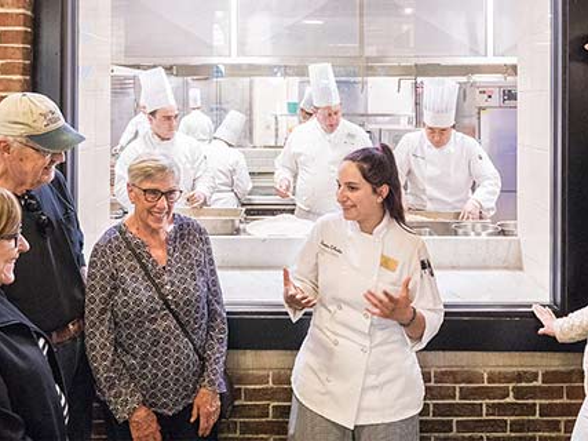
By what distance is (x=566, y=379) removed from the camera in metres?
3.58

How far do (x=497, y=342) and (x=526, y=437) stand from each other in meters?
0.44

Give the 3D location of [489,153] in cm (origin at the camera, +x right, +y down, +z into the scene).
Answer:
(155, -53, 682)

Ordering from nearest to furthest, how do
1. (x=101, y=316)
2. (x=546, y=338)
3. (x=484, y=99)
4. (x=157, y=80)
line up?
(x=101, y=316) → (x=546, y=338) → (x=157, y=80) → (x=484, y=99)

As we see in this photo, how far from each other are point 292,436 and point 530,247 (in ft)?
6.11

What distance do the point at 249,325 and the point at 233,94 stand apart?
3973 mm

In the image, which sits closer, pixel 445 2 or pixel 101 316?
pixel 101 316

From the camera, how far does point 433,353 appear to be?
361 centimetres

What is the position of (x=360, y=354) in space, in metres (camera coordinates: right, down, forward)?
(0.23, 0.46, 2.96)

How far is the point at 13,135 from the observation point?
2.80m

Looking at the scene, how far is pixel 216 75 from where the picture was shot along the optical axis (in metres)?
6.94

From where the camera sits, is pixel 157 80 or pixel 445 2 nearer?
pixel 157 80

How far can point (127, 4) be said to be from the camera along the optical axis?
679 centimetres

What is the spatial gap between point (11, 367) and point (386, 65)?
5.37 m

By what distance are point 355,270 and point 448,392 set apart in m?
0.93

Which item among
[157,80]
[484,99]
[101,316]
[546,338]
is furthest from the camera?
[484,99]

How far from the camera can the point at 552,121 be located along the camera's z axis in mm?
3654

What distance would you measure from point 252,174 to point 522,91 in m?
3.12

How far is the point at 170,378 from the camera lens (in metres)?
2.97

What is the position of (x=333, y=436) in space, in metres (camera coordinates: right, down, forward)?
(0.14, 0.74, 2.97)

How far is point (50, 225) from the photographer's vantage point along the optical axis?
9.48ft

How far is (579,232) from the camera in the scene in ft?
11.6

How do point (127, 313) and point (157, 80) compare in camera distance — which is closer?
point (127, 313)
